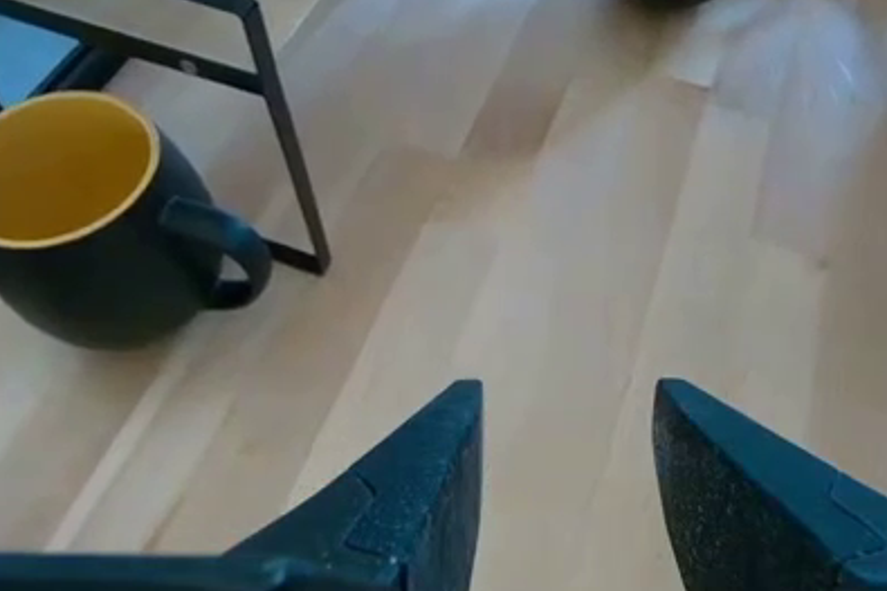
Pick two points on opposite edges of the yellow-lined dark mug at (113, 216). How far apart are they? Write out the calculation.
Actual size ~ 10.0 cm
Edge pixels: (14, 310), (181, 153)
Size in pixels = sqrt((181 - 14)**2 + (310 - 153)**2) = 229 px
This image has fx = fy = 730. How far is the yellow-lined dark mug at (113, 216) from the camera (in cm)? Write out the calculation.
Depth = focal length * actual size / size in pixels = 730 * 10.0 / 229 = 31.9 cm
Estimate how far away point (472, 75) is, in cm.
50.0
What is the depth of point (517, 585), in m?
0.33
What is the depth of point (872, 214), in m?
0.45
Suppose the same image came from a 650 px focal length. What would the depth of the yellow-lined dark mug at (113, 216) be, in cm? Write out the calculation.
Depth = focal length * actual size / size in pixels = 650 * 10.0 / 229 = 28.4 cm
